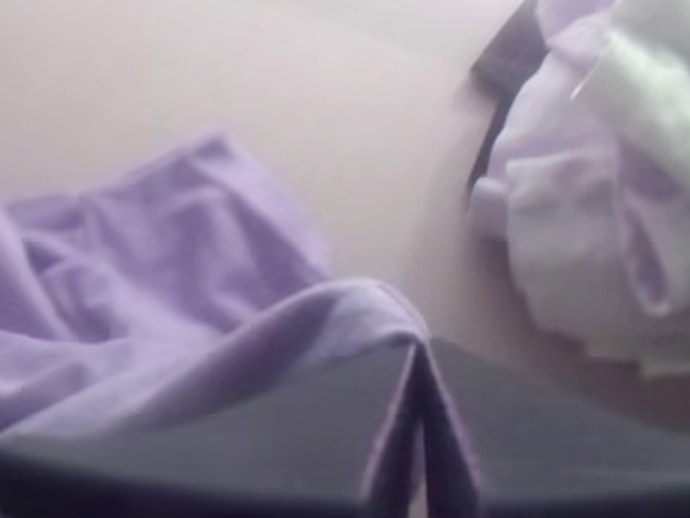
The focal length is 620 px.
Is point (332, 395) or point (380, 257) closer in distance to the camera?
point (332, 395)

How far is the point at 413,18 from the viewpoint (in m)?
0.364

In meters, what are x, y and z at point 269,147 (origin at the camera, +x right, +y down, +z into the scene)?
(-0.040, -0.058, 0.319)

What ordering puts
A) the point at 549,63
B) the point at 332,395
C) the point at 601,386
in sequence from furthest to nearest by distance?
1. the point at 549,63
2. the point at 601,386
3. the point at 332,395

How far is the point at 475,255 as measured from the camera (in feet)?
0.997

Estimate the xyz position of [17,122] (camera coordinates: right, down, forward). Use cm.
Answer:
(-19.1, -7.2, 31.2)

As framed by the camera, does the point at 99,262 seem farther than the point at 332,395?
Yes

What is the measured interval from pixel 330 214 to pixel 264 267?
5.2 cm

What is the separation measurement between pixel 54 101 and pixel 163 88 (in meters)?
0.067

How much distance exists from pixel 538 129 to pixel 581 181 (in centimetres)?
4.3

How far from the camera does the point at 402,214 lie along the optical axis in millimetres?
310

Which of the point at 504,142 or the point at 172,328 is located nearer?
the point at 172,328

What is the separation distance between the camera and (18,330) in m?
0.253

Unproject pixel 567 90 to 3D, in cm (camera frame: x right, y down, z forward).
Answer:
(11.0, -8.3, 28.4)

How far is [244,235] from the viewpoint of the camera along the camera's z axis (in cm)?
27.8

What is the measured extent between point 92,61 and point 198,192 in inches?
5.00

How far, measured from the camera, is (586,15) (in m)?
0.295

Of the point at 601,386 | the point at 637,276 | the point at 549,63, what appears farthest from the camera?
the point at 549,63

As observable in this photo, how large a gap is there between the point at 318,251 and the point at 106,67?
0.176m

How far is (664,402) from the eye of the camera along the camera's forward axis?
0.916ft

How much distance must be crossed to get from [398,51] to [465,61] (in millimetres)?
41

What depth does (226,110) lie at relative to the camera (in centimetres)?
32.6

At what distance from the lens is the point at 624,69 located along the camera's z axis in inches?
8.03
